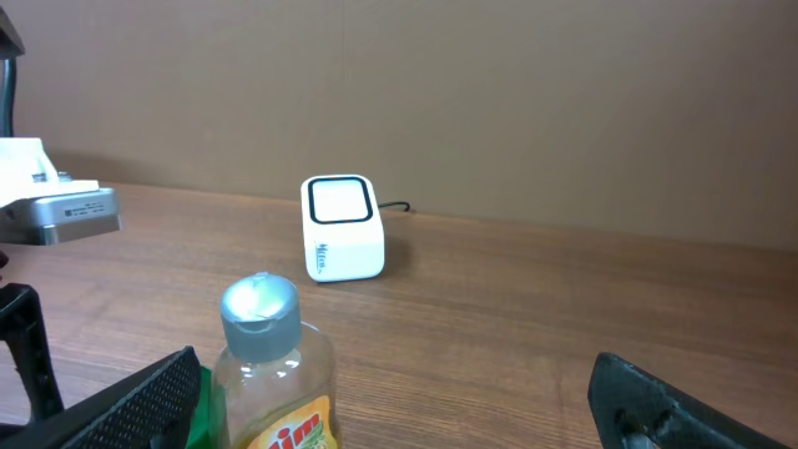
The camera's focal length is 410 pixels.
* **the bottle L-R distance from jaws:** 5 cm left
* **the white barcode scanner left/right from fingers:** 6 cm left
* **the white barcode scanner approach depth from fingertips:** 35 cm
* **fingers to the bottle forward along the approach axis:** 5 cm
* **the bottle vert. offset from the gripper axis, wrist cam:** 6 cm down
